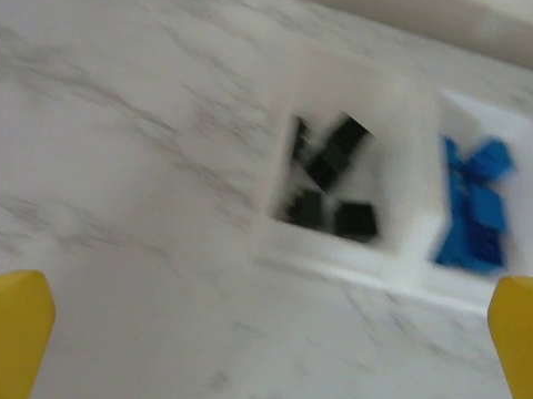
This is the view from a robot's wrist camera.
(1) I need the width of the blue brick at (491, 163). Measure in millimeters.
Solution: 42 mm
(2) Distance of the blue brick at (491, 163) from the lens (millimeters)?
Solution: 399 mm
